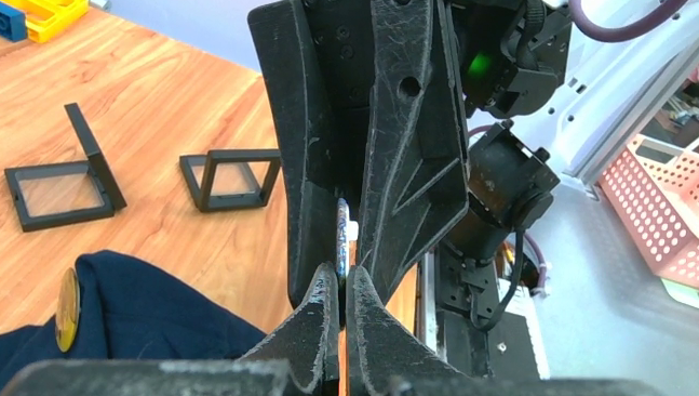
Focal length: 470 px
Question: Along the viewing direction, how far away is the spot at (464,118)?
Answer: It's roughly 0.203 m from the lens.

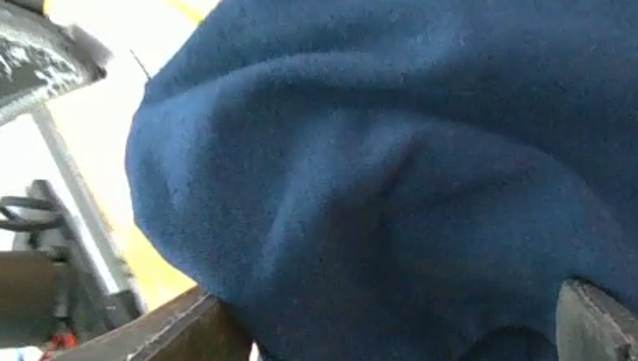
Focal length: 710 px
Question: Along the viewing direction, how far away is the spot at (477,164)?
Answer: It's roughly 0.135 m from the lens.

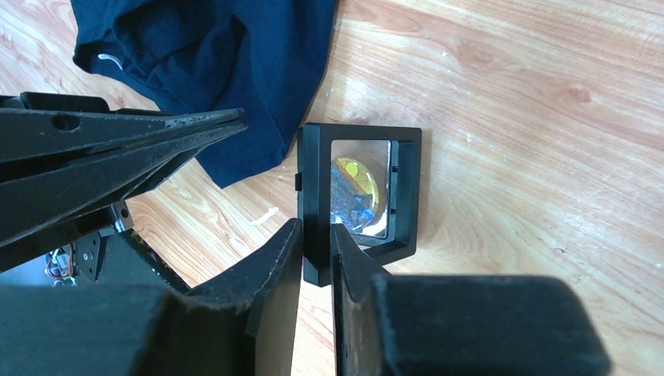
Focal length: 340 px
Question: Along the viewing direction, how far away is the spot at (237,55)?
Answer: It's roughly 0.237 m from the lens.

